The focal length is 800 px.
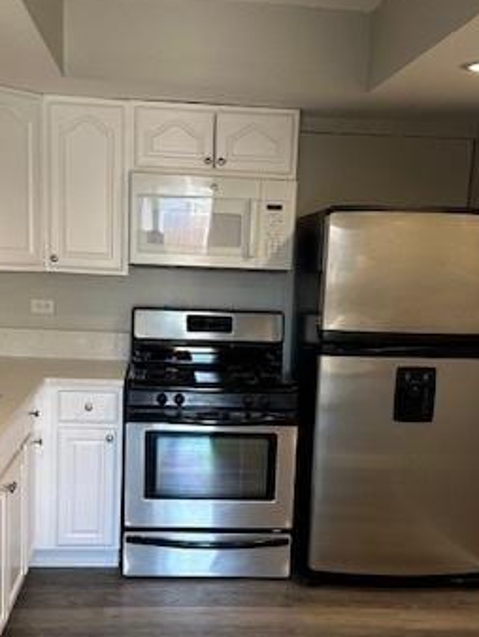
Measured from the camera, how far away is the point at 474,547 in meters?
3.66

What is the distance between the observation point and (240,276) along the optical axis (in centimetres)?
427

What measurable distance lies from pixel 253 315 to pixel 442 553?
1.47 metres

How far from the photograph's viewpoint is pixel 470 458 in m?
3.62

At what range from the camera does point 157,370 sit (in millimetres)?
3841

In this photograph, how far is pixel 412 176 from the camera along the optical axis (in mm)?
4342

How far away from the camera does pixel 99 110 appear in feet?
12.5

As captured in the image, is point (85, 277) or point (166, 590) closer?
point (166, 590)

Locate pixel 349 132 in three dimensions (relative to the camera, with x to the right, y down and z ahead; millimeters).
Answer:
(571, -950, 4281)

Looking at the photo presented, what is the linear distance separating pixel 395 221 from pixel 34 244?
1.64 meters

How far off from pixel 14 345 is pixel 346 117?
2063 millimetres

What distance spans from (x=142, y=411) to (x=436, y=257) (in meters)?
1.45

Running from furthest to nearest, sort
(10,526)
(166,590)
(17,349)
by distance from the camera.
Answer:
(17,349)
(166,590)
(10,526)

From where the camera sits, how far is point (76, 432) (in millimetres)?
3510

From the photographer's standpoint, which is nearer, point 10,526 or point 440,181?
point 10,526

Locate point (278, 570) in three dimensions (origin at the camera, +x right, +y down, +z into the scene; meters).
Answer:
(0.18, 1.18, 3.63)

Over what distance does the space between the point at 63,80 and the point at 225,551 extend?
2188 mm

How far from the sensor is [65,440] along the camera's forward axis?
11.5ft

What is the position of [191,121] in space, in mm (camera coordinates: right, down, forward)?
(-227, -911, 3857)

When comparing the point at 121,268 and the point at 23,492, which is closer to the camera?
the point at 23,492

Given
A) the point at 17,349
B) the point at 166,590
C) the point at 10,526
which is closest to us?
the point at 10,526

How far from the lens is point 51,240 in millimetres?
3792

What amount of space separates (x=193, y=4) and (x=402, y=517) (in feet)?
8.00
